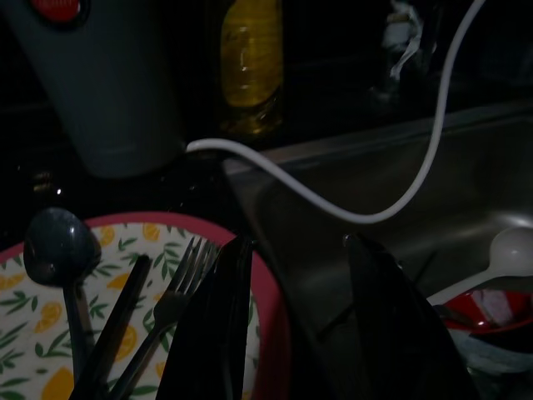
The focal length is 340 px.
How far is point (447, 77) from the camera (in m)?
0.41
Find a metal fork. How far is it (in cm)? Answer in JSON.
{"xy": [193, 267], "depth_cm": 20.6}
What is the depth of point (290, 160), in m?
0.39
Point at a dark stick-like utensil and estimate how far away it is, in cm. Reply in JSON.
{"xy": [97, 368], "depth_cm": 15.4}
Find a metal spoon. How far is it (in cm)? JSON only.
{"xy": [62, 250], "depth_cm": 21.1}
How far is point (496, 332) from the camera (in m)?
0.34
